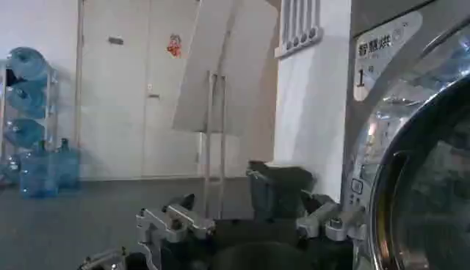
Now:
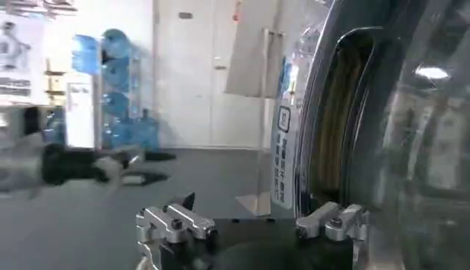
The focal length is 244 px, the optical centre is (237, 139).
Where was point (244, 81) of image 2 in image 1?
[190, 117]
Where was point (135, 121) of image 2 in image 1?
[51, 153]
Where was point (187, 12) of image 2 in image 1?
[118, 38]
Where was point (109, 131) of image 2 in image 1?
[14, 167]
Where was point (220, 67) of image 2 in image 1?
[153, 96]
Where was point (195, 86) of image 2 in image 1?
[126, 114]
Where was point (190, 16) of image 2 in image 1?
[121, 42]
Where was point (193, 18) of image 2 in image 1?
[123, 45]
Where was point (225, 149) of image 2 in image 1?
[158, 179]
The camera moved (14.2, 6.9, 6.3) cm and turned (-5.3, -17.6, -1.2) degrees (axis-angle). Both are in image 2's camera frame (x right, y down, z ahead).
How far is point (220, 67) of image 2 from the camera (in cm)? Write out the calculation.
Match in image 1: (153, 96)
Lens distortion: small
Corrected for the turn = (153, 96) rotated by (5.3, 17.6, 1.2) degrees = (231, 74)
Disparity in x = 231 − 220 = 11 px
Pixels from centre = 231 − 237 = -6 px
Depth = (focal length × move right − pixels from centre × move ahead) / disparity = (244 × 14.2 − (-6) × 6.3) / 11 = (3464.8 − (-37.8)) / 11 = 3502.6 / 11 = 318.4 cm
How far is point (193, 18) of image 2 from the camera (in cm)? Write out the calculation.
Match in image 1: (123, 45)
Lens distortion: small
Corrected for the turn = (123, 45) rotated by (5.3, 17.6, 1.2) degrees = (205, 26)
Disparity in x = 205 − 193 = 12 px
Pixels from centre = 205 − 237 = -32 px
Depth = (focal length × move right − pixels from centre × move ahead) / disparity = (244 × 14.2 − (-32) × 6.3) / 12 = (3464.8 − (-201.6)) / 12 = 3666.4 / 12 = 305.5 cm
